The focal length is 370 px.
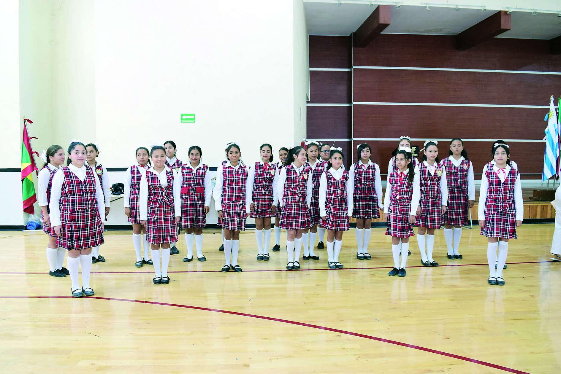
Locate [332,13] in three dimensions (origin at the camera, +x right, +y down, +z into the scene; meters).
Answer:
(1.02, -3.42, 7.36)

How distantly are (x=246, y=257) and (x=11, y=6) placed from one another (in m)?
5.72

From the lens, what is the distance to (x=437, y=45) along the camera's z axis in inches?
336

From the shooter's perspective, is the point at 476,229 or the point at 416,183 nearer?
the point at 416,183

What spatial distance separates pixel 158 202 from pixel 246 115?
129 inches

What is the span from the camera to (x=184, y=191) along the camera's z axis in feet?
14.8

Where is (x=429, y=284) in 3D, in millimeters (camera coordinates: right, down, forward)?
(1415, 933, 3562)

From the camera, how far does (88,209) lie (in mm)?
3223

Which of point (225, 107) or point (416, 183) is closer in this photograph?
point (416, 183)

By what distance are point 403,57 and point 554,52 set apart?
361 centimetres

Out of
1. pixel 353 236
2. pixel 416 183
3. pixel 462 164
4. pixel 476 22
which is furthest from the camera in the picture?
pixel 476 22

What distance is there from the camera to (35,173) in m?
6.47

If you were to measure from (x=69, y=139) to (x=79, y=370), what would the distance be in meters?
6.06

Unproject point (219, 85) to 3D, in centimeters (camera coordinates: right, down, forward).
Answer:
(-104, -173, 638)

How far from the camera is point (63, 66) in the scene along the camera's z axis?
6.98 metres

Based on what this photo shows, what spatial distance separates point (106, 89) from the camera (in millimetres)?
6336

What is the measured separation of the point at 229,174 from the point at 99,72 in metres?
3.87

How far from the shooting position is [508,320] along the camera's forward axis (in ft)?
8.96

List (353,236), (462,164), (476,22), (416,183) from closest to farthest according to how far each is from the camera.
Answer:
(416,183)
(462,164)
(353,236)
(476,22)

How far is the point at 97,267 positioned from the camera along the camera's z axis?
4230 mm

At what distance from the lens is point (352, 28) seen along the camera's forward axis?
8.15 metres

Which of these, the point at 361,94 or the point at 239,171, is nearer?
the point at 239,171

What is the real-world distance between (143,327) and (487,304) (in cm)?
269
